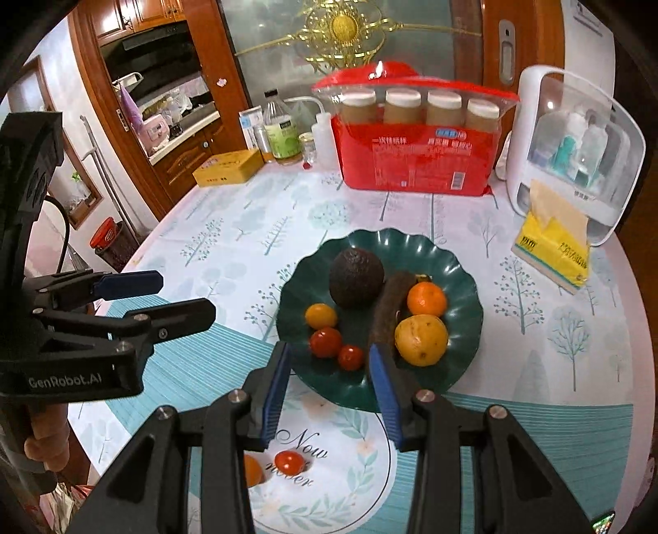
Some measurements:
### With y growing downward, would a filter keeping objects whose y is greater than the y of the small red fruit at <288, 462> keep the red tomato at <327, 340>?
no

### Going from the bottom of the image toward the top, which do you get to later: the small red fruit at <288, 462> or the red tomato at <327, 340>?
the red tomato

